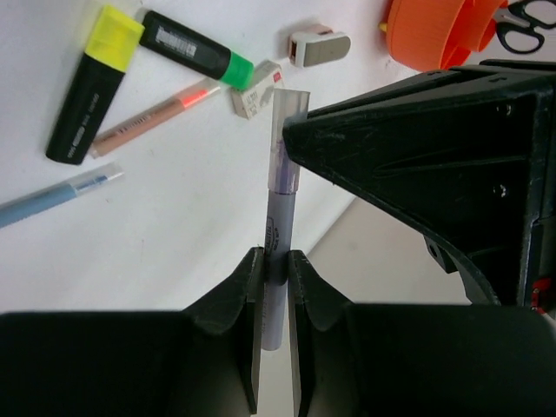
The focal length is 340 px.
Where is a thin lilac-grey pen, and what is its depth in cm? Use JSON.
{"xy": [290, 109], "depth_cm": 13.0}
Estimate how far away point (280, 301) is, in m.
0.151
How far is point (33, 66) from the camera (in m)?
0.196
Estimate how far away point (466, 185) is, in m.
0.126
